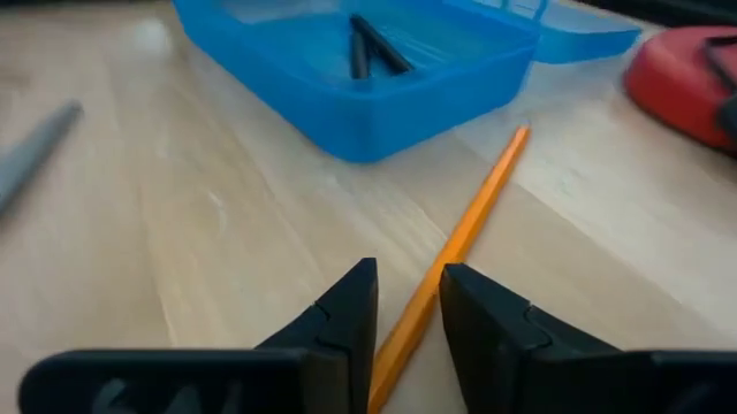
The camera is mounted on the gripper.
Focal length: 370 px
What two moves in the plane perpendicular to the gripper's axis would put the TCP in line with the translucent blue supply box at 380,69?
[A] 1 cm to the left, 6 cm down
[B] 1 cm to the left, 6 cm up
B
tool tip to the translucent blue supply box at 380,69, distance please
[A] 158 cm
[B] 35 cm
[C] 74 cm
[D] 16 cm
D
